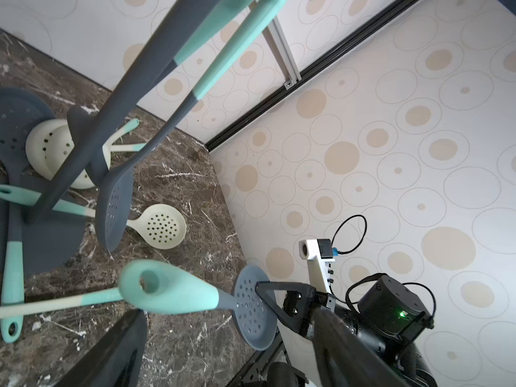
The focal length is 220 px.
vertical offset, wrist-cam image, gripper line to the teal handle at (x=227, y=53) up: 10.2cm
